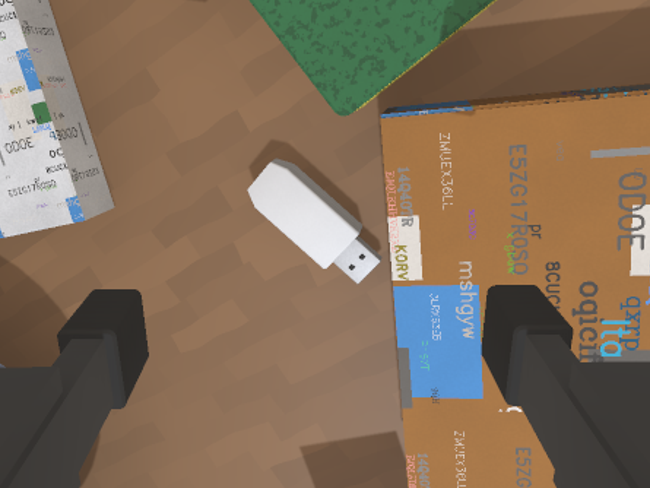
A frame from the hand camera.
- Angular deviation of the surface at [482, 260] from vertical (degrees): 90
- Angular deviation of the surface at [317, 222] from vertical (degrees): 90
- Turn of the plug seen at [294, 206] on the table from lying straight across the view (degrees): 41
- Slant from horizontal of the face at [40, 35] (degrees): 90
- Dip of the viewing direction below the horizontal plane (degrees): 69
